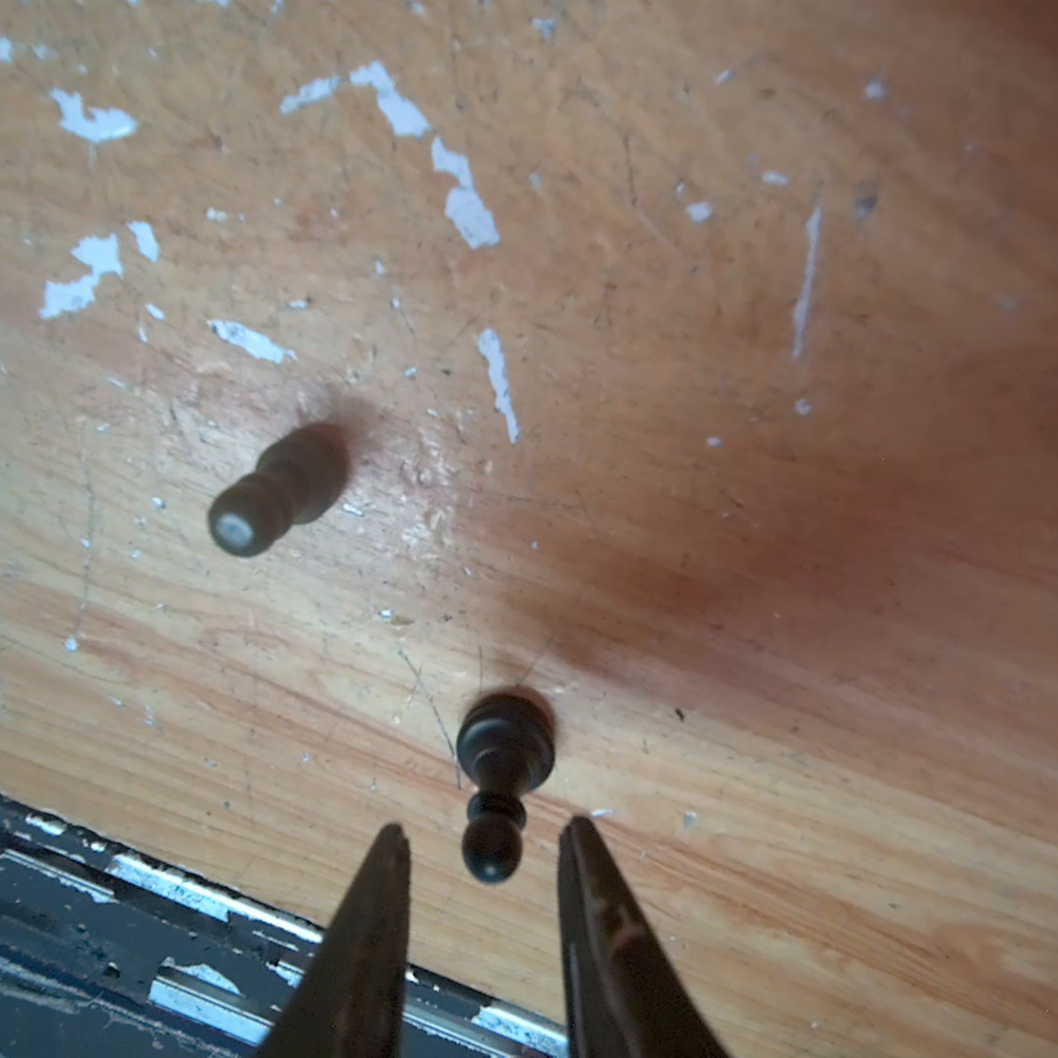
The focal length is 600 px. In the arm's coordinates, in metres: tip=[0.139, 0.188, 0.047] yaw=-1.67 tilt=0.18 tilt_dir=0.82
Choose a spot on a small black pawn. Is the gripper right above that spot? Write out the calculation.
Small black pawn: pixel (503, 747)
Where the gripper would land: (512, 728)
Offset right in the picture ≈ -0.001 m
Offset up in the picture ≈ -0.003 m
Picture right, in the arm's axes = (cos(yaw), sin(yaw)) = (cos(-1.67), sin(-1.67)) = (-0.099, -0.995)
Picture up, in the arm's axes = (-sin(yaw), cos(yaw)) = (0.995, -0.099)
Move = offset right × picture right + offset up × picture up = -0.001 × (-0.099, -0.995) + (-0.003) × (0.995, -0.099) = (-0.003, 0.001) m
Goal = tip + move = (0.139, 0.188) + (-0.003, 0.001) = (0.136, 0.189) m
Length of the move = √((-0.003)² + 0.001²) = 0.003 m
Lined up (within 0.02 m)? 0.003 < 0.02, so yes
